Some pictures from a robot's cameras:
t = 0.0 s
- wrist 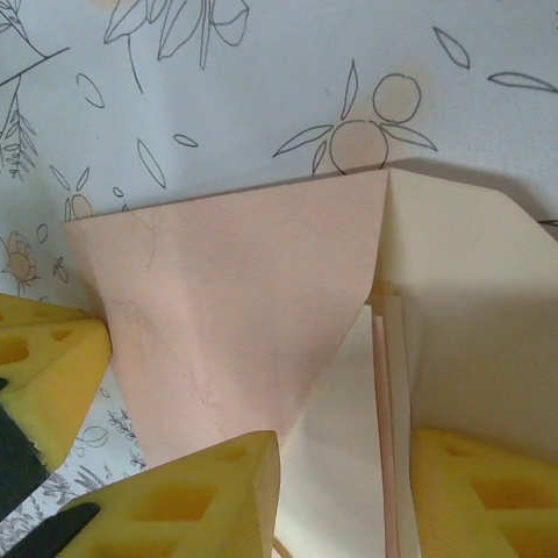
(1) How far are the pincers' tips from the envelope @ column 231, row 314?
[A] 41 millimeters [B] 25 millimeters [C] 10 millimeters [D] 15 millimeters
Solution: [A] 41 millimeters
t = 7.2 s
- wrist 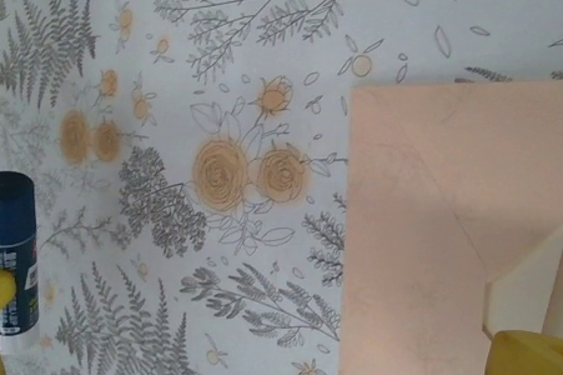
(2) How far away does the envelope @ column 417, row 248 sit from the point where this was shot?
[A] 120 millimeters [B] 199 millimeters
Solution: [B] 199 millimeters
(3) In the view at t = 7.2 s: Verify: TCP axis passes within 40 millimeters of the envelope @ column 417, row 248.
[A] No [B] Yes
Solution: [A] No
